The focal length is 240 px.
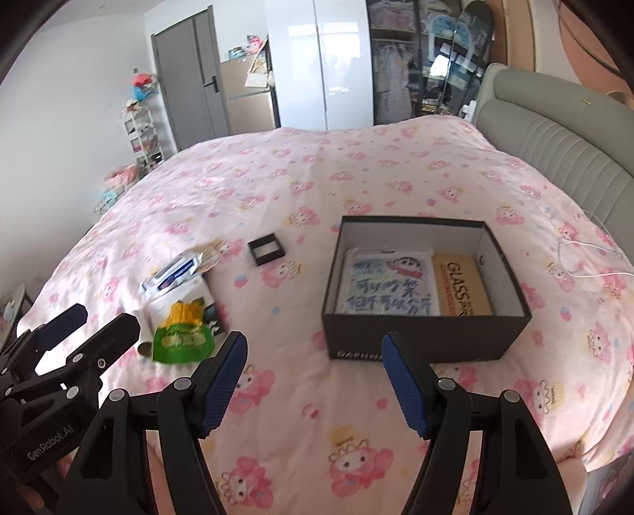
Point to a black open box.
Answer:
(428, 337)

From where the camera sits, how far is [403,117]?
5.279 ft

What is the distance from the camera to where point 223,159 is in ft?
3.352

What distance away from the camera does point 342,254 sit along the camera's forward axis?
1.531ft

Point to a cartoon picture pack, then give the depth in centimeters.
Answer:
(386,287), 40.2 centimeters

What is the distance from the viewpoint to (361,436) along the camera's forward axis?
0.843 feet

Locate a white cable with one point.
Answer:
[594,275]

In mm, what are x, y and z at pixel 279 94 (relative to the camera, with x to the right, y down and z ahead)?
(-280, -1452, 1622)

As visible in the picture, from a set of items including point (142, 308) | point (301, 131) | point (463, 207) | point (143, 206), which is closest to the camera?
point (142, 308)

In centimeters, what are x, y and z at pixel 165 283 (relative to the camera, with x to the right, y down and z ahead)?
(-30.5, 2.5, 43.7)

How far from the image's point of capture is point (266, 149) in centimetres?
99.0

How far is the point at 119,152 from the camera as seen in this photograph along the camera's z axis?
1.692m

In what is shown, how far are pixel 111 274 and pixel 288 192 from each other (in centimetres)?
58.4

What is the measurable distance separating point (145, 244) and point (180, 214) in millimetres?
157

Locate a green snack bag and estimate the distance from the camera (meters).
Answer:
[182, 331], 0.358 meters

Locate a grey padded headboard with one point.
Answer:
(555,159)

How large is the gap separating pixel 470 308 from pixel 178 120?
3279mm

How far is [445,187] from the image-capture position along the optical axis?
632 millimetres

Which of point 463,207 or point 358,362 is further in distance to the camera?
point 463,207

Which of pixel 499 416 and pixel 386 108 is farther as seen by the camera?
pixel 386 108

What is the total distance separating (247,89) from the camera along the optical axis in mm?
1617

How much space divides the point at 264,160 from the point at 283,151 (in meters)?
0.102

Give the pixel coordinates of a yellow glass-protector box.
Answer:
(462,283)
